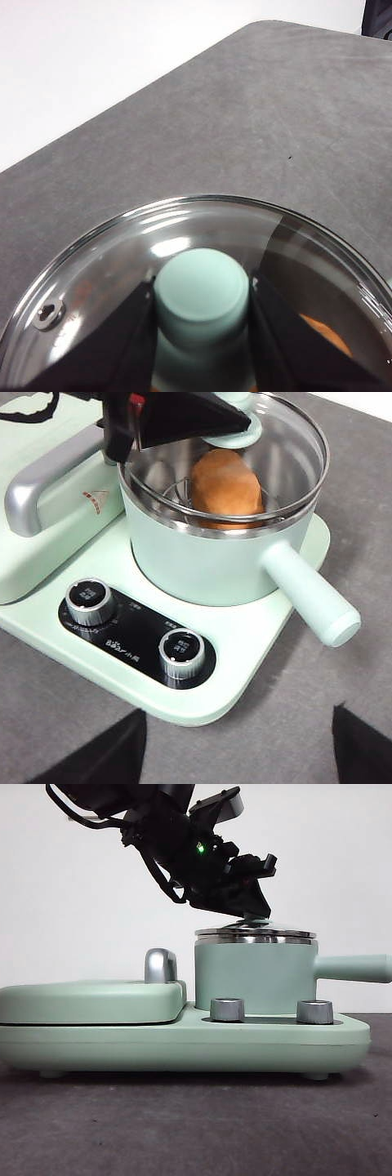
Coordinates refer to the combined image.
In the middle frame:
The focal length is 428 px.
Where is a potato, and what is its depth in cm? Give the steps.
Pixel: (225, 483)
Edge pixels: (191, 483), (258, 480)
Apparent size = √((258 − 191)² + (483 − 480)²) = 67 px
Real size ≈ 5.2 cm
Distance = focal length × real size ÷ apparent size = 428 × 5.2 ÷ 67 = 33.2 cm
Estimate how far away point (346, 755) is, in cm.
10.7
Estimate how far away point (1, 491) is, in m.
0.361
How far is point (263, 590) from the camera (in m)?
0.354
